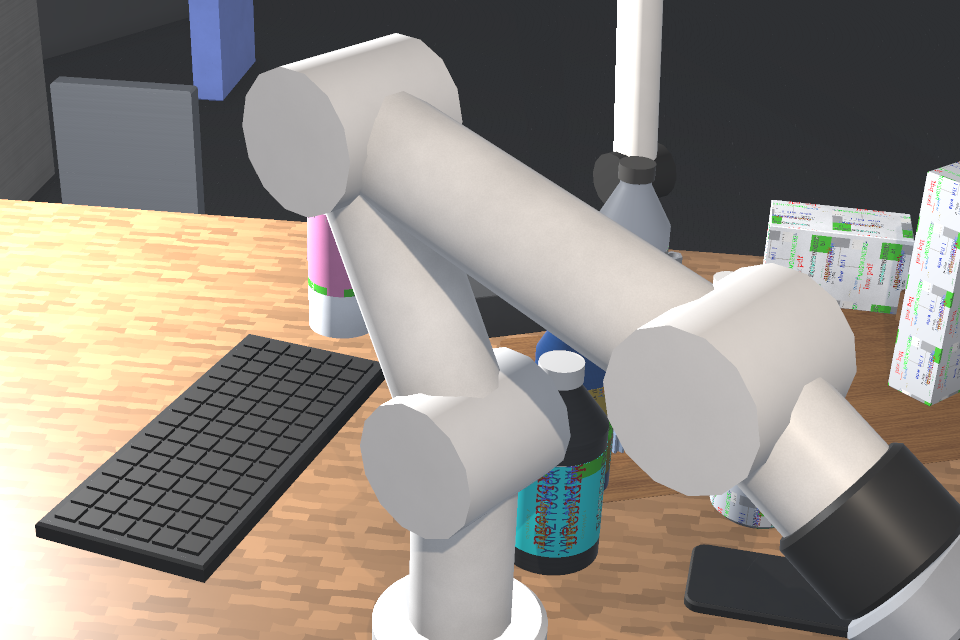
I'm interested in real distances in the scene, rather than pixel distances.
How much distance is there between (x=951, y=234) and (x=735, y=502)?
0.29 meters

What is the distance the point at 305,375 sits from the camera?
117.2 cm

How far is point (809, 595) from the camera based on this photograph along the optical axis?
95.5 centimetres

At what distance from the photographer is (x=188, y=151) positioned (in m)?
2.61

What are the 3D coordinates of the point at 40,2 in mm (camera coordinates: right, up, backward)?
(-1195, 864, -3972)

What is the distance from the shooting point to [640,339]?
0.64 metres

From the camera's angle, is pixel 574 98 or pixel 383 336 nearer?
pixel 383 336

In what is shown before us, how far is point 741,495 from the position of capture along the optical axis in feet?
3.34

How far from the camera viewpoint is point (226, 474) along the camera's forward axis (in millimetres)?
1042

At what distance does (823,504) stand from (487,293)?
652mm

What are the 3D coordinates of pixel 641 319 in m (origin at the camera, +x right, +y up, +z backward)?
(0.074, 0.000, -0.665)

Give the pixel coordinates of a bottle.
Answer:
[570, 487]

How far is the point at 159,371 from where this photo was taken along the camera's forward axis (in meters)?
1.20

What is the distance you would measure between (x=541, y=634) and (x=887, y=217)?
0.66 meters

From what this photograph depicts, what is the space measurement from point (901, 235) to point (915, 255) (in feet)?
0.52

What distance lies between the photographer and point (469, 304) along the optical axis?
80.2 centimetres

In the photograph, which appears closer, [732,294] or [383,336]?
[732,294]

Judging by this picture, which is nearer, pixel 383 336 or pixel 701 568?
pixel 383 336
